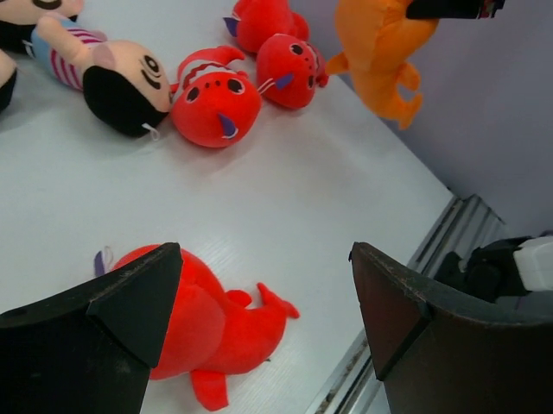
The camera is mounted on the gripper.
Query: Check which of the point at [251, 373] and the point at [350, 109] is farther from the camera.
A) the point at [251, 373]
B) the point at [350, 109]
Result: B) the point at [350, 109]
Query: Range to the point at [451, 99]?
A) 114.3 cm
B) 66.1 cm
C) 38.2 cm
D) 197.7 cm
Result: B) 66.1 cm
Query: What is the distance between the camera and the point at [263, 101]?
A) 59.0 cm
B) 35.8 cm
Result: A) 59.0 cm
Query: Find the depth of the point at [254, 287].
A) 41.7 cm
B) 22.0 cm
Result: A) 41.7 cm
